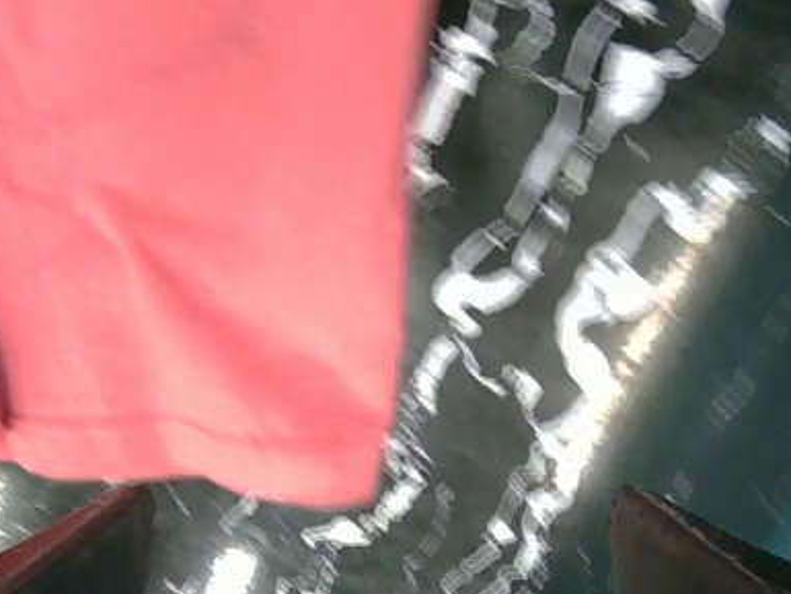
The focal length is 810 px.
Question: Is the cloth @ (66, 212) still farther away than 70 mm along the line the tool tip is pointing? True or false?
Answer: true

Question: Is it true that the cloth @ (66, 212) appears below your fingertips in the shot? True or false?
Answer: false

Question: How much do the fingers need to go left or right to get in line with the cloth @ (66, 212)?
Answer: left 93 mm

